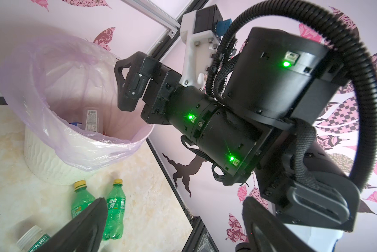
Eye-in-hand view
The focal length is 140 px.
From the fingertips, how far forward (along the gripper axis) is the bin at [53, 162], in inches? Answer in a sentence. The bin at [53, 162] lies ahead of the gripper tips, along the gripper axis, by 7.4 inches.
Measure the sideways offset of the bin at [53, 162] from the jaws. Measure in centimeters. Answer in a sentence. To be in line with the bin at [53, 162], the fingertips should slide 25.7 centimeters to the left.
